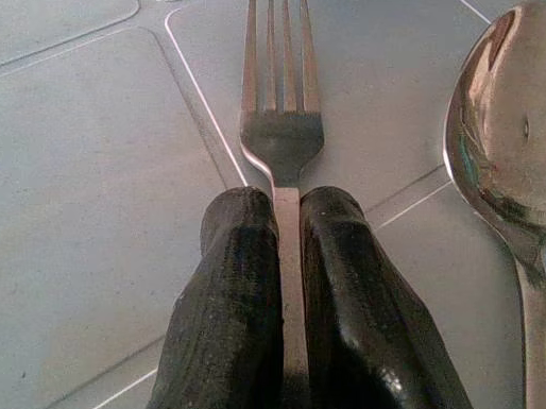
- Is the spot at [305, 29] or the spot at [149, 131] the nearer one? Return JSON.
- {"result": "spot at [149, 131]"}
- How far is the spot at [368, 257] from where the picture was taken? [inches] Return JSON.
- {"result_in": 2.8}
- distance camera the spot at [158, 300]
[inches] Return JSON.
- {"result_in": 3.7}
- Estimate the camera's range to the spot at [353, 50]. [inches] Return JSON.
- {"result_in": 5.4}
- How much is the distance from the spot at [3, 119] to the spot at [158, 300]? [inches] Return JSON.
- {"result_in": 2.9}
- Report the depth value at the spot at [12, 231]. [inches] Return JSON.
- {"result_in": 4.0}
